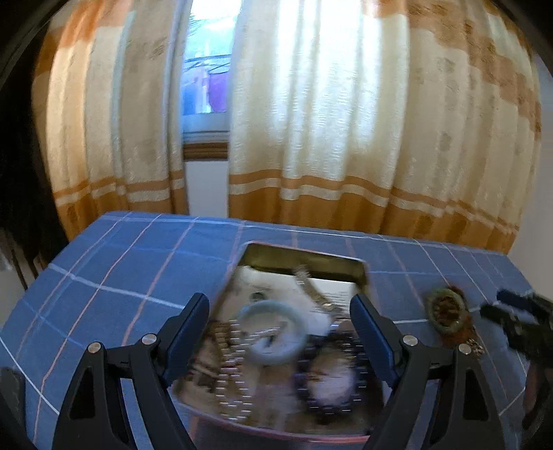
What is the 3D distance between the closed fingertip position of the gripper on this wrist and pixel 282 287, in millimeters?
129

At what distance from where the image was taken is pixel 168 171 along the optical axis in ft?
2.047

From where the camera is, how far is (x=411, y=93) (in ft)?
1.617

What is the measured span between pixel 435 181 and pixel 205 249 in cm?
81.6

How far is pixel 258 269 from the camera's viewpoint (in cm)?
27.4

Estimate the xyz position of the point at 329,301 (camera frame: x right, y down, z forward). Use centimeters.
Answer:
(6.1, 7.5, 24.3)

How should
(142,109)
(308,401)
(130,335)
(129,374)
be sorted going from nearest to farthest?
(129,374) < (308,401) < (130,335) < (142,109)

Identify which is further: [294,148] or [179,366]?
[294,148]

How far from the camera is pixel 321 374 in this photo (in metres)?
0.163

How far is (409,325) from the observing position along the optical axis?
0.700 ft

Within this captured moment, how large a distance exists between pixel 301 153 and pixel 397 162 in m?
0.359

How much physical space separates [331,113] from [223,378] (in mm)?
651

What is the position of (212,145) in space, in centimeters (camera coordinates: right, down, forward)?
(-23.4, -33.0, 67.4)

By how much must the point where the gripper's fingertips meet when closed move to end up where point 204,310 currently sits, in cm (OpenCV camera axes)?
(-3.7, 0.1, -3.2)

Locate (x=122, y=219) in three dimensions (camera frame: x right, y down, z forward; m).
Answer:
(-0.328, -0.041, 0.357)

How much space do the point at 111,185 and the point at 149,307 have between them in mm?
739

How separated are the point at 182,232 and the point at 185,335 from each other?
0.954 ft

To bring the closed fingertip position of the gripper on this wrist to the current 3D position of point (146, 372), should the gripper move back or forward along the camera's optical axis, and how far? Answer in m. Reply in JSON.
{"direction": "back", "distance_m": 0.081}

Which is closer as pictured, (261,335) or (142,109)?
(261,335)

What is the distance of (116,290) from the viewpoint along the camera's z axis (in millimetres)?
208

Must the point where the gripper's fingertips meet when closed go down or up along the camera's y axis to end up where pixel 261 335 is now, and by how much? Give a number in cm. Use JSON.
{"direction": "down", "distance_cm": 6.1}

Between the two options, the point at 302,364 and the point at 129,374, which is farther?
the point at 302,364

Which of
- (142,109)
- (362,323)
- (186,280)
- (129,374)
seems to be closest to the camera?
(129,374)

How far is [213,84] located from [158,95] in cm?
76.9

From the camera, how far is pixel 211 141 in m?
0.684

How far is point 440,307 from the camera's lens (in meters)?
0.217

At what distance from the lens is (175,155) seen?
0.617m
